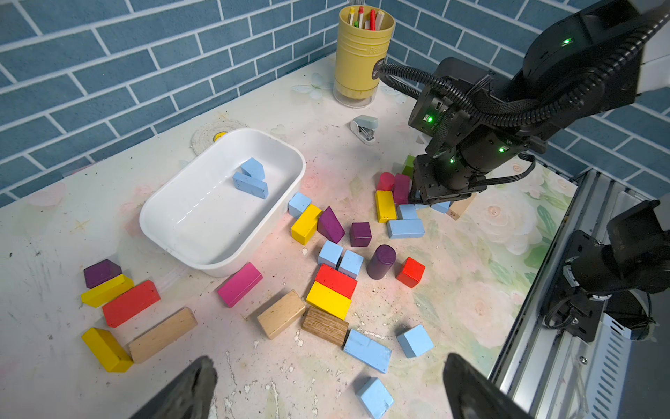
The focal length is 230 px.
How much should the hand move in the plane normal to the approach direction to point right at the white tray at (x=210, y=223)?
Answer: 0.196 m to the left, 0.088 m down
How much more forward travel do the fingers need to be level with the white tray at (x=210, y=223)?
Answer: around 0.290 m
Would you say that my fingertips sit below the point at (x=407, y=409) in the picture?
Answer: no
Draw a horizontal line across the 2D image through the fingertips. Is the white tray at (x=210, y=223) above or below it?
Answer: above
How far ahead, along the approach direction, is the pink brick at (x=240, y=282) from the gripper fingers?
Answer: around 0.204 m
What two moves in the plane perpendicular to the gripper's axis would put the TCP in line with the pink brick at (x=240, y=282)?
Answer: 0.125 m to the left, 0.135 m down
